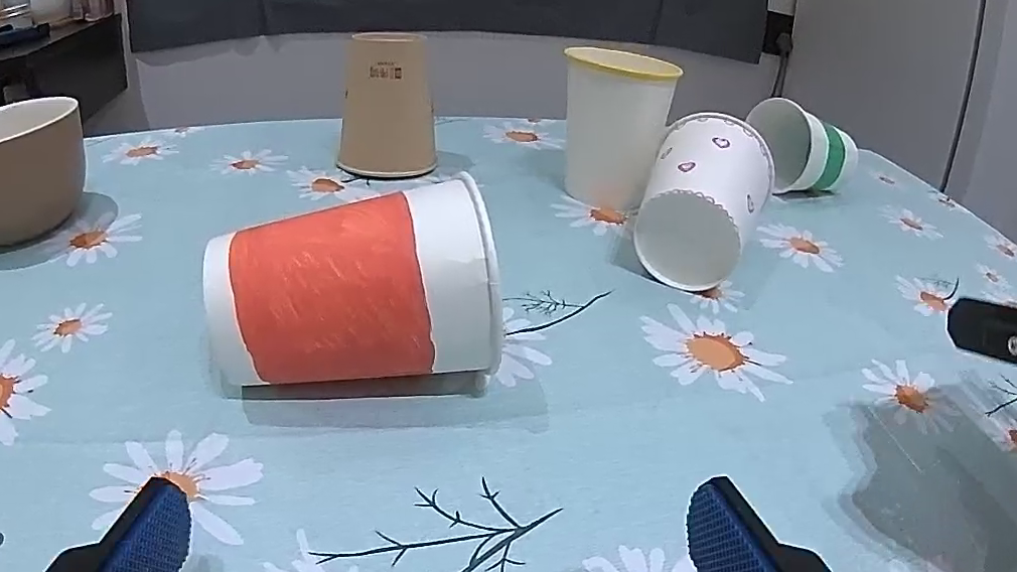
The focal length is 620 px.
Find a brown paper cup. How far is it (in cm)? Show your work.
Position in the image: (388, 106)
Edges: (343, 106), (432, 106)
Size in pixels = 432 − 343 = 89 px
True size ≈ 5.7 cm
Depth = focal length × true size / size in pixels = 620 × 5.7 / 89 = 39.7 cm
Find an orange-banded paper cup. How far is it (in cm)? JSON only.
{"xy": [352, 289], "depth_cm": 18.5}
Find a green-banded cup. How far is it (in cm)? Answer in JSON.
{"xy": [806, 146], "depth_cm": 38.6}
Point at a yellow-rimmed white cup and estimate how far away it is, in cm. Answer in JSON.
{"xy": [614, 121], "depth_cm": 33.6}
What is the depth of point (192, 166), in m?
0.408
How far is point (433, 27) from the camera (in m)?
0.952
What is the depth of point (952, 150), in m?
0.671
